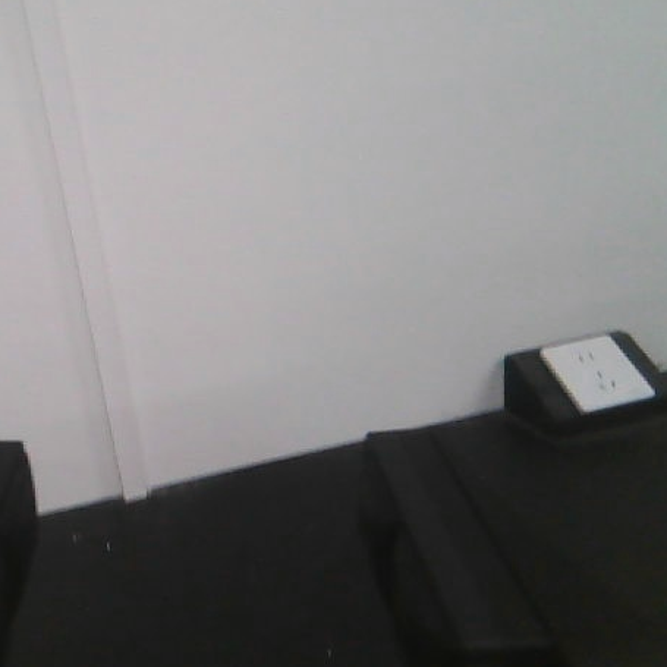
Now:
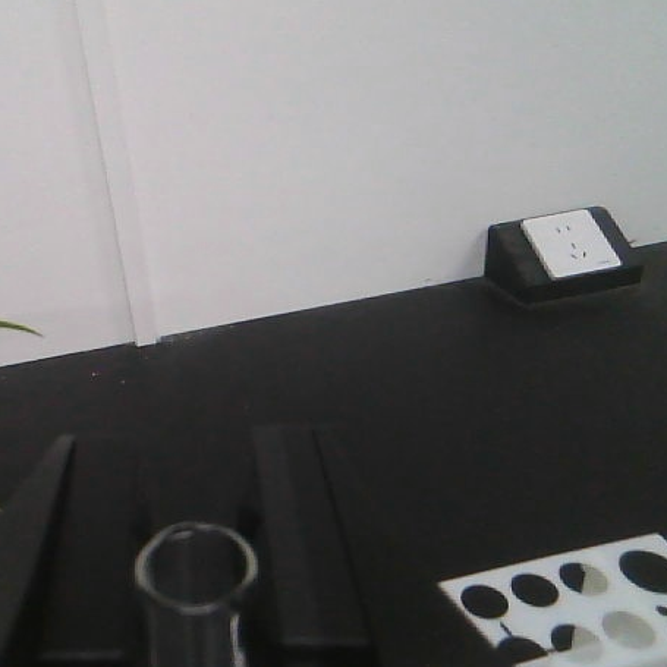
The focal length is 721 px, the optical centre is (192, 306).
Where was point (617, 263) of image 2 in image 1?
[651, 393]
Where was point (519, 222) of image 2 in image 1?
[538, 350]
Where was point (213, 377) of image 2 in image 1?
[212, 540]
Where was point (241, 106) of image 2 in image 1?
[232, 237]
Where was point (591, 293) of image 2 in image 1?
[626, 428]
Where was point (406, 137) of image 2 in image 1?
[410, 264]
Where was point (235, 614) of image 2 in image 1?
moved
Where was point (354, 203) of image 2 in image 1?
[358, 334]
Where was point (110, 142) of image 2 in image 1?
[92, 280]
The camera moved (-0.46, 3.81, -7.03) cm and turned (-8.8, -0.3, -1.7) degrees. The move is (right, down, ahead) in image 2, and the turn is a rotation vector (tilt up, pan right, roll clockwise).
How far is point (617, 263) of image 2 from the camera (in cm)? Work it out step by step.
Match in image 1: (651, 393)
Lens distortion: small
Without the rotation = (651, 393) rotated by (8.8, 0.3, 1.7) degrees = (651, 296)
Disparity in x = 651 − 617 = 34 px
Pixels from centre = 651 − 192 = 459 px
Depth = (focal length × move right − pixels from centre × move ahead) ÷ disparity = (721 × (-0.46) − 459 × (-7.03)) ÷ 34 = (-331.66 − (-3226.77)) ÷ 34 = 2895.11 ÷ 34 = 85.2 cm
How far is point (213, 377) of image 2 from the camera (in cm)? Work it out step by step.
Match in image 1: (212, 540)
Lens distortion: small
Without the rotation = (212, 540) rotated by (8.8, 0.3, 1.7) degrees = (210, 423)
Disparity in y = 423 − 377 = 46 px
Pixels from centre = 423 − 306 = 117 px
Depth = (focal length × move down − pixels from centre × move ahead) ÷ disparity = (721 × 3.81 − 117 × (-7.03)) ÷ 46 = (2747.01 − (-822.51)) ÷ 46 = 3569.52 ÷ 46 = 77.6 cm
